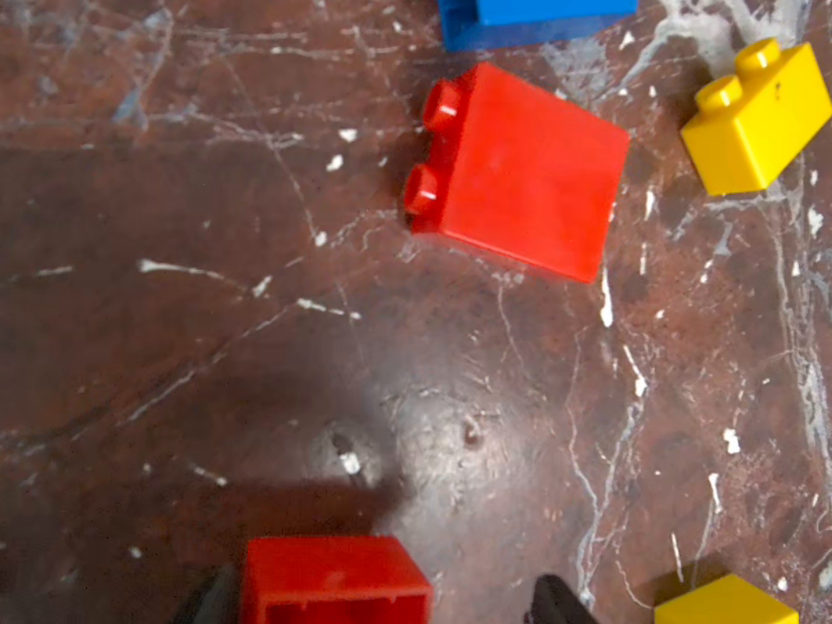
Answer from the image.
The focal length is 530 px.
Should the red square lego at (513, 188) go left or right, in this view, to end up in line with the gripper?
=> Left.
which vertical way in the frame should the gripper move to line up with the red square lego at (513, 188)?
=> Up.
